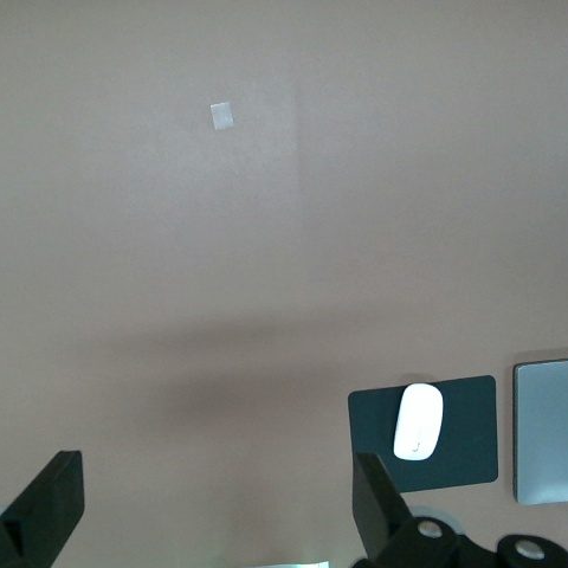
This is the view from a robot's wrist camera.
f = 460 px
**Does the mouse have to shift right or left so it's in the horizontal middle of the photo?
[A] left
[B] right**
A

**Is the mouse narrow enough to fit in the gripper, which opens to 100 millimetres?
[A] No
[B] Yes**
B

